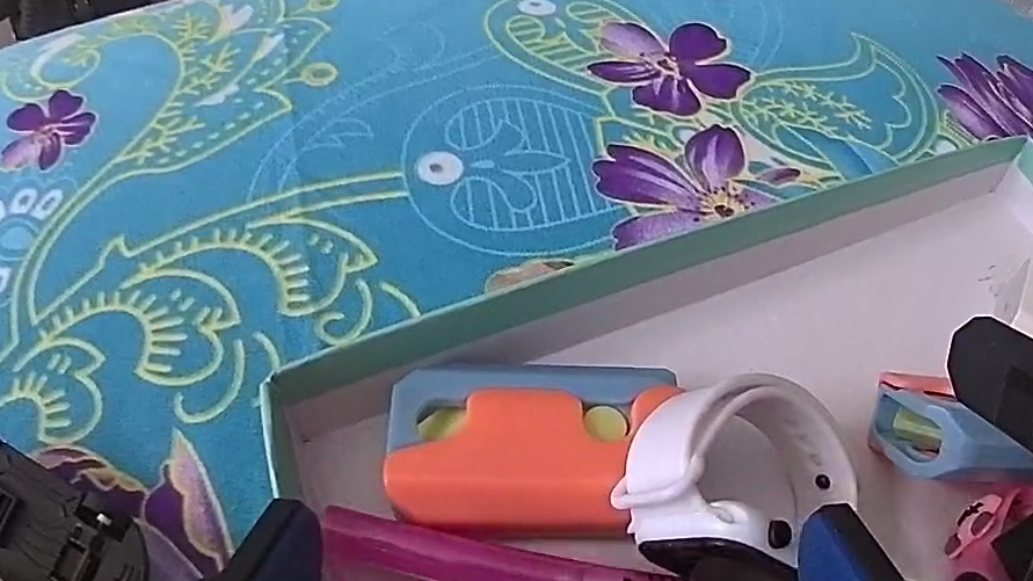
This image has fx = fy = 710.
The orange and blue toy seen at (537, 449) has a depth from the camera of 6.0 in.
